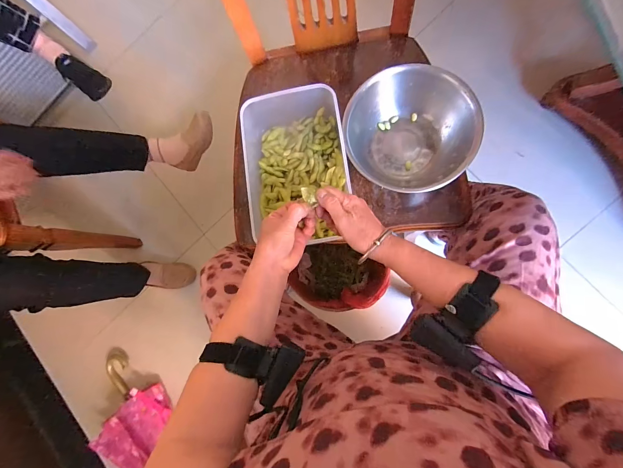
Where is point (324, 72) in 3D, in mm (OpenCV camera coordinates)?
(27, -333, 595)

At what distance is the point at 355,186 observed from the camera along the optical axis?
54.3 cm

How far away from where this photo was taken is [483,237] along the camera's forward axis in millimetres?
438

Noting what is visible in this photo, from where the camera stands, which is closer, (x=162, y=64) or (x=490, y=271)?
(x=490, y=271)

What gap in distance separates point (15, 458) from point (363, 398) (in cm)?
131.8

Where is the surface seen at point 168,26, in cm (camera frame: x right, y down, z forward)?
(-61.0, -88.7, 122.9)

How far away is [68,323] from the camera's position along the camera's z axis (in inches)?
41.11

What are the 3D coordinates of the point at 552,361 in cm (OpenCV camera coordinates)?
(21.2, 11.2, 25.3)

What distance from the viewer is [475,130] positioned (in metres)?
0.45

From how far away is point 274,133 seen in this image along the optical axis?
0.57 metres

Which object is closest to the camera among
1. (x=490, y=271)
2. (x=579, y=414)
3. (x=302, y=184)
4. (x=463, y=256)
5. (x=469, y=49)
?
(x=579, y=414)

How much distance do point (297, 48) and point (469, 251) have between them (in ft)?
1.72

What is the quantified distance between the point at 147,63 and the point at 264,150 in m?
1.10

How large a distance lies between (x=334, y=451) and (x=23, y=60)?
5.211 ft

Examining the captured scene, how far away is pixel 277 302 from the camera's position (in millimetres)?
355

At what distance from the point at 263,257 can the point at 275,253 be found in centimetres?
1.5

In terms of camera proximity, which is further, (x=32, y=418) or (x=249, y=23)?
(x=32, y=418)

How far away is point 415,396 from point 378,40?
0.64m

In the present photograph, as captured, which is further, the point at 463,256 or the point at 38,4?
the point at 38,4

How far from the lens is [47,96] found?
1.17 metres

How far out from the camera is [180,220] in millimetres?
1217

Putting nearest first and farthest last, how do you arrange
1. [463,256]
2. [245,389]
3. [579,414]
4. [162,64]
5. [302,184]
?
[579,414] < [245,389] < [463,256] < [302,184] < [162,64]

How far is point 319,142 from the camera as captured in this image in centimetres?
54.6
